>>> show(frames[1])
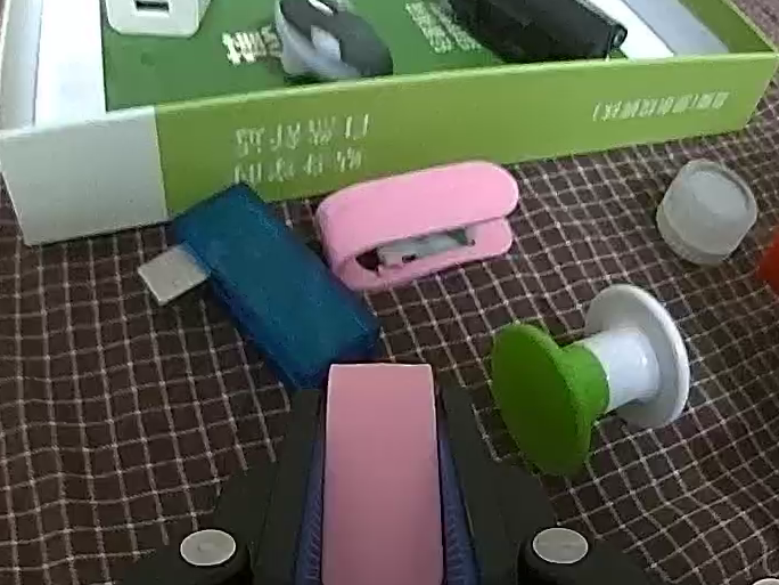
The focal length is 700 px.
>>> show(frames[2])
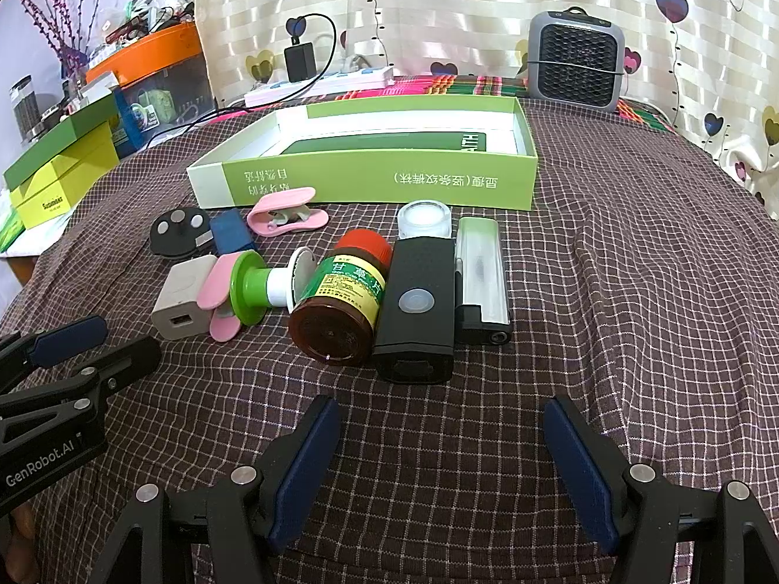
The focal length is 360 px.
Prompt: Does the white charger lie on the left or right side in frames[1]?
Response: left

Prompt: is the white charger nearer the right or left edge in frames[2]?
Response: left

